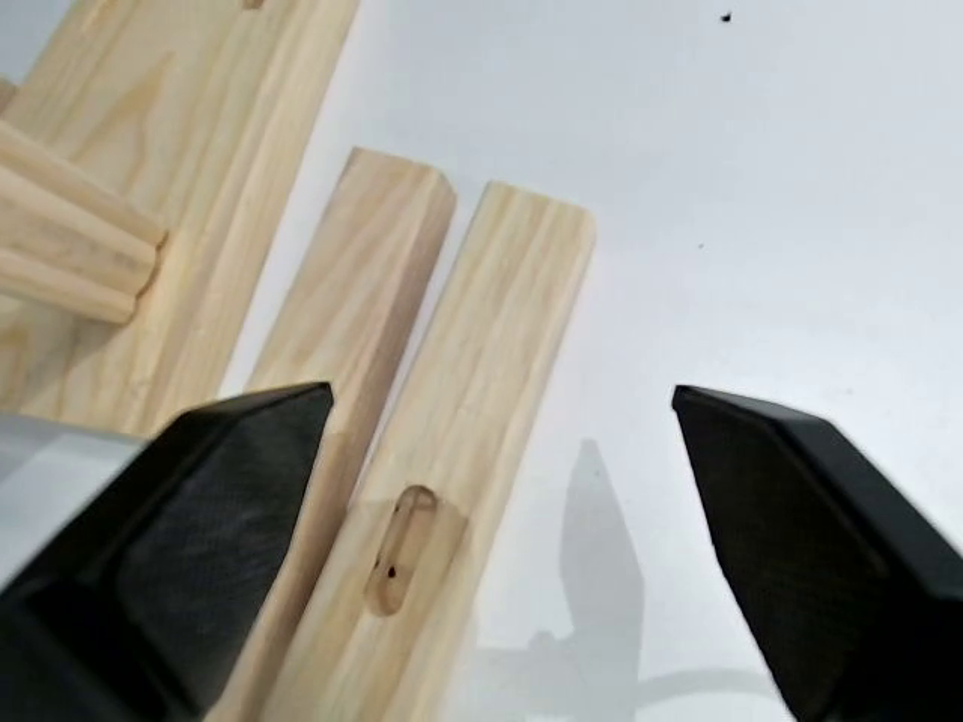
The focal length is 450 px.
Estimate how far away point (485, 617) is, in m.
0.13
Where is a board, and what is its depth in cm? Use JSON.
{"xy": [382, 624], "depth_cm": 10.8}
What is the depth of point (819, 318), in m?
0.14
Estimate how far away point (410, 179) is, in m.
0.15
